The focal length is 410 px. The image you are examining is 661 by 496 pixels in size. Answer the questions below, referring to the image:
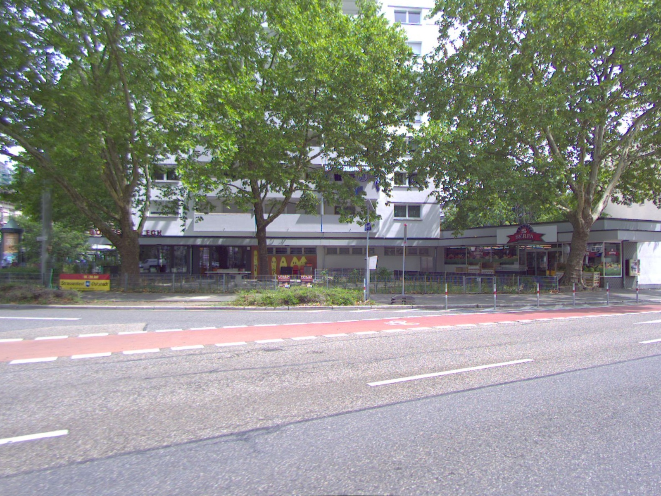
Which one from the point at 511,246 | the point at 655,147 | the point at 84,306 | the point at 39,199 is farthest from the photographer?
the point at 511,246

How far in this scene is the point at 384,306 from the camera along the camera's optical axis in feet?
44.5

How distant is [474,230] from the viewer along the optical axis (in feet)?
106

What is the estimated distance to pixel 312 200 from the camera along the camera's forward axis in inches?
1405

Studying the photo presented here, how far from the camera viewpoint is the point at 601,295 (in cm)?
1798

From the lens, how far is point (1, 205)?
3161 inches

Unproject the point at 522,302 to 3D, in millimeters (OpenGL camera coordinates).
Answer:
(7339, -2010, -15073)

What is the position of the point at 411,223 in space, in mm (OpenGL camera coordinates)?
(6996, 2046, -34851)

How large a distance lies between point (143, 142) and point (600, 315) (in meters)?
17.7

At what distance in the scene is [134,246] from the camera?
906 inches

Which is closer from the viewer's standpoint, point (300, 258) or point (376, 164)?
point (376, 164)

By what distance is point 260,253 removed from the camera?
95.1 feet

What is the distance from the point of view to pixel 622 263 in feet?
83.3

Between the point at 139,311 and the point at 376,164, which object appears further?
the point at 376,164

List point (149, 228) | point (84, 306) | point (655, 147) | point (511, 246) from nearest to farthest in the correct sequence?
point (84, 306) < point (655, 147) < point (149, 228) < point (511, 246)

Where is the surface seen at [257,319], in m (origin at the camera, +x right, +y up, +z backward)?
(-1.82, -1.72, -10.27)

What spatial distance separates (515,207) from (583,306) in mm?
68332

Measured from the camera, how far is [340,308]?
13.2 metres

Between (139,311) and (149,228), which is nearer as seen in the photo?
(139,311)

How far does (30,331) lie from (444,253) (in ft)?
100

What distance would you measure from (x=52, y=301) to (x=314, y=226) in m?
21.6

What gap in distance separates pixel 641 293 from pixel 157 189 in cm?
3382

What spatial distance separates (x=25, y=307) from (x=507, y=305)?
1582cm
